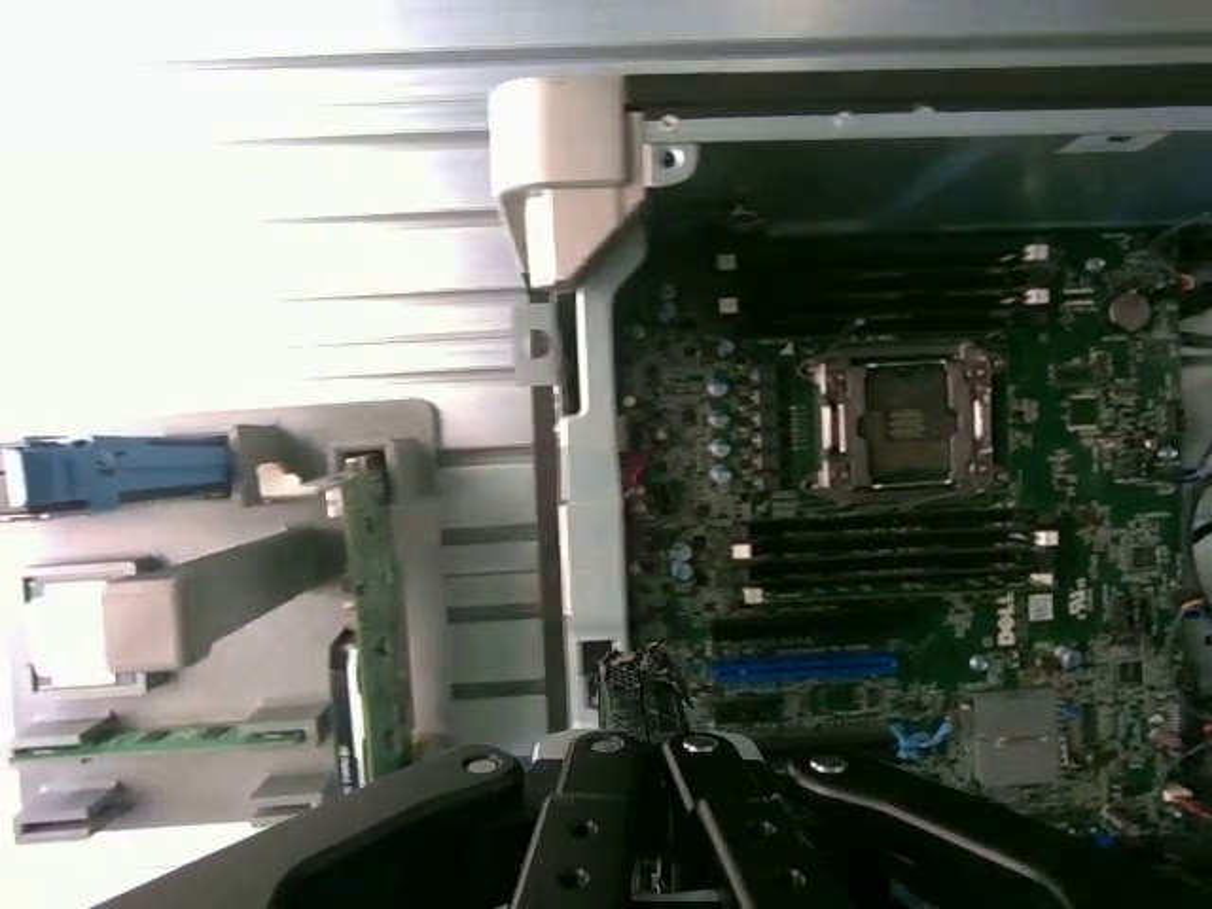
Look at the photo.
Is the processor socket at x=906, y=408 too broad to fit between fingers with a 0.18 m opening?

no

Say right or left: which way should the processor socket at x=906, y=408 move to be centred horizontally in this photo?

left

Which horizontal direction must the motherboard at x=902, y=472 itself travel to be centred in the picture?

left

